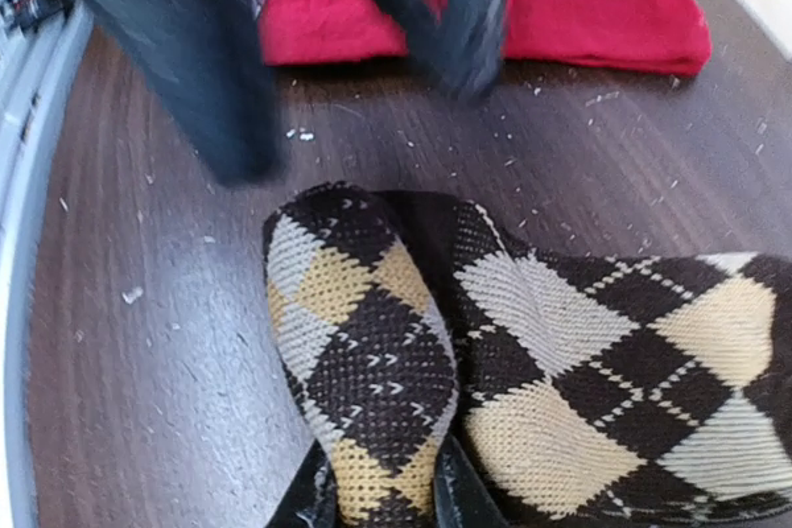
Q1. Identify whether the end effector should move up or down in the wrist image to point at the small roll at (x=374, y=347).
A1. up

Q2. Based on this wrist cam shot, is the red sock at (x=572, y=17) left of where the TCP is now?
A2. no

Q3. To point my fingers straight at the red sock at (x=572, y=17), up or down in my image?
A3. up

Q4. What's the range from the camera to the red sock at (x=572, y=17)? A rough figure will do.
A4. 18 centimeters

Q5. Depth reading at the small roll at (x=374, y=347)? A rough figure will do.
A5. 8 centimeters

